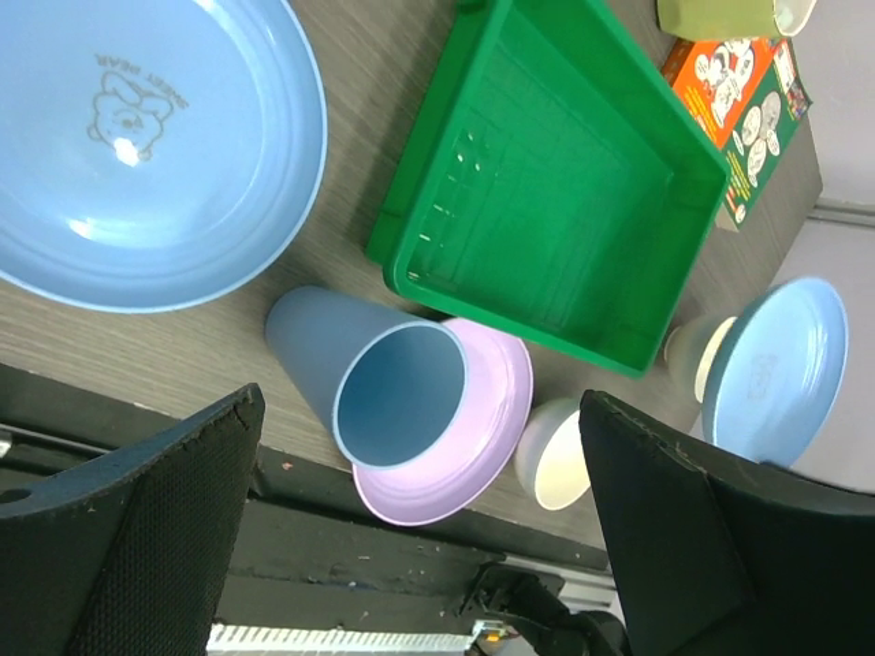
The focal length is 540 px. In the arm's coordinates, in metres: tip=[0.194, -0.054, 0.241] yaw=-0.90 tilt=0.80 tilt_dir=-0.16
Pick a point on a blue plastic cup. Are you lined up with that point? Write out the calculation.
Blue plastic cup: pixel (380, 372)
Where the gripper would land, going straight down: (197, 250)
Offset right in the picture ≈ 0.088 m
Offset up in the picture ≈ -0.082 m
Picture right, in the arm's axes = (cos(yaw), sin(yaw)) = (cos(-0.90), sin(-0.90)) = (0.622, -0.783)
Picture up, in the arm's axes = (-sin(yaw), cos(yaw)) = (0.783, 0.622)
Move = offset right · picture right + offset up · picture up = 0.088 · (0.622, -0.783) + (-0.082) · (0.783, 0.622) = (-0.009, -0.120) m
New position = tip + move = (0.194, -0.054) + (-0.009, -0.120) = (0.185, -0.174) m
Distance to move = √((-0.009)² + (-0.120)²) = 0.120 m
Lined up (within 0.02 m)? 0.120 ≥ 0.02, so no
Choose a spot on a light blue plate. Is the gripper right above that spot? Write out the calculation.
Light blue plate: pixel (166, 123)
Where the gripper would land, going straight down: (197, 250)
Offset right in the picture ≈ -0.005 m
Offset up in the picture ≈ 0.071 m
Picture right, in the arm's axes = (cos(yaw), sin(yaw)) = (cos(-0.90), sin(-0.90)) = (0.622, -0.783)
Picture up, in the arm's axes = (-sin(yaw), cos(yaw)) = (0.783, 0.622)
Move = offset right · picture right + offset up · picture up = -0.005 · (0.622, -0.783) + 0.071 · (0.783, 0.622) = (0.052, 0.048) m
New position = tip + move = (0.194, -0.054) + (0.052, 0.048) = (0.246, -0.006) m
Distance to move = √(0.052² + 0.048²) = 0.071 m
Lined up (within 0.02 m)? 0.071 ≥ 0.02, so no
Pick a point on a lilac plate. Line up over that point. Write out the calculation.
Lilac plate: pixel (420, 492)
Where the gripper would land, going straight down: (197, 250)
Offset right in the picture ≈ 0.160 m
Offset up in the picture ≈ -0.250 m
Picture right, in the arm's axes = (cos(yaw), sin(yaw)) = (cos(-0.90), sin(-0.90)) = (0.622, -0.783)
Picture up, in the arm's axes = (-sin(yaw), cos(yaw)) = (0.783, 0.622)
Move = offset right · picture right + offset up · picture up = 0.160 · (0.622, -0.783) + (-0.250) · (0.783, 0.622) = (-0.096, -0.281) m
New position = tip + move = (0.194, -0.054) + (-0.096, -0.281) = (0.098, -0.335) m
Distance to move = √((-0.096)² + (-0.281)²) = 0.297 m
Lined up before moving (within 0.02 m)? 0.297 ≥ 0.02, so no
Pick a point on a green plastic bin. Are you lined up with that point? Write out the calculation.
Green plastic bin: pixel (557, 190)
Where the gripper would land, going straight down: (197, 250)
Offset right in the picture ≈ 0.318 m
Offset up in the picture ≈ 0.013 m
Picture right, in the arm's axes = (cos(yaw), sin(yaw)) = (cos(-0.90), sin(-0.90)) = (0.622, -0.783)
Picture up, in the arm's axes = (-sin(yaw), cos(yaw)) = (0.783, 0.622)
Move = offset right · picture right + offset up · picture up = 0.318 · (0.622, -0.783) + 0.013 · (0.783, 0.622) = (0.208, -0.241) m
New position = tip + move = (0.194, -0.054) + (0.208, -0.241) = (0.402, -0.295) m
Distance to move = √(0.208² + (-0.241)²) = 0.318 m
Lined up (within 0.02 m)? 0.318 ≥ 0.02, so no
